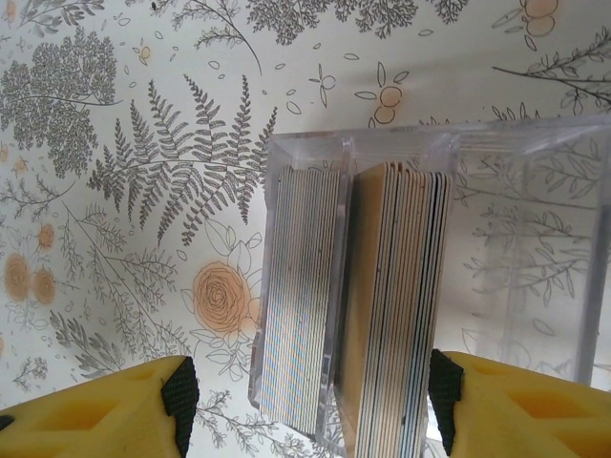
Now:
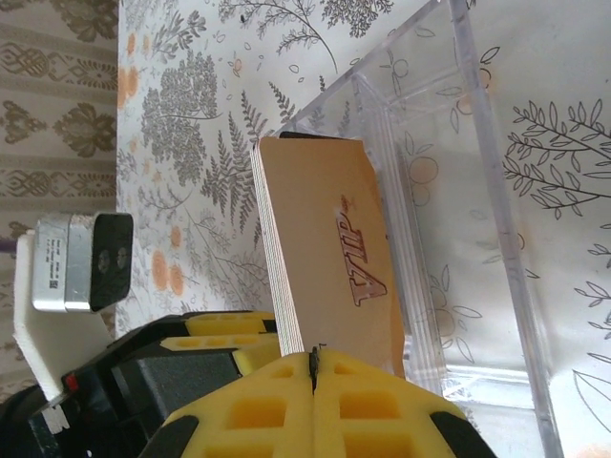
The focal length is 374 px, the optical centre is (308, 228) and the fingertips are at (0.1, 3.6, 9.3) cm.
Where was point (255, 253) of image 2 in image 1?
[158, 250]
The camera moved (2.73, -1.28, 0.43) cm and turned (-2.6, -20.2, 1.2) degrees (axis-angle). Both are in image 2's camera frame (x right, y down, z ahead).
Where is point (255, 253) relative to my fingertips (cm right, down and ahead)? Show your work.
Match in image 1: (158, 250)
Lens distortion: small
With the camera's turn undone = (158, 250) rotated by (2.6, 20.2, -1.2) degrees = (298, 233)
Shift in x = 298 - 255 = 43 px
Pixels from centre = 298 - 308 = -10 px
Depth = (focal length · move right - pixels from centre · move ahead) / shift = (374 · 2.73 - (-10) · 0.43) / 43 = (1021.02 - (-4.3)) / 43 = 1025.32 / 43 = 23.8 cm
Right of the camera = (x - centre x) · depth / focal length = (255 - 308) · 23.8 / 374 = -3.4 cm
Down from the camera = (y - centre y) · depth / focal length = (253 - 228) · 23.8 / 374 = 1.6 cm
From the fingertips = (right, down, depth) - fingertips = (-3.4, 1.6, 23.8) - (0.1, 3.6, 9.3) = (-3.5, -2.0, 14.5) cm
Between the fingers? no
